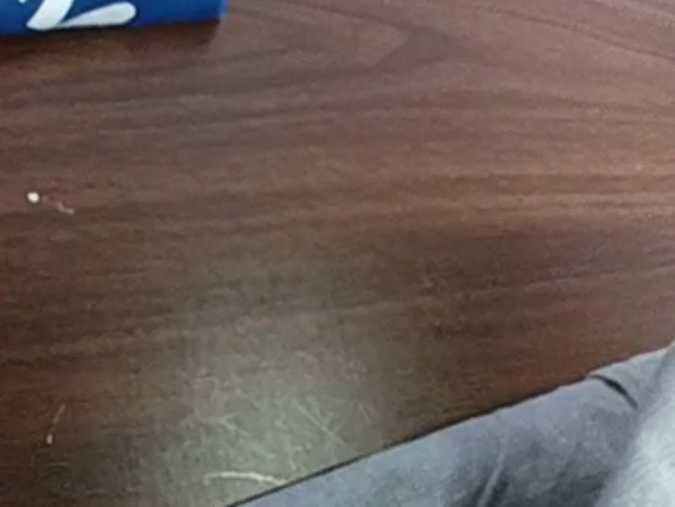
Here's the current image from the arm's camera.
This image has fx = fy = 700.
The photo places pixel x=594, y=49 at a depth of 27.8 cm.
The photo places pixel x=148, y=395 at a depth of 16.5 cm.
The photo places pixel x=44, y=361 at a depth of 15.9 cm.
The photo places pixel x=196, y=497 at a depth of 16.0 cm.
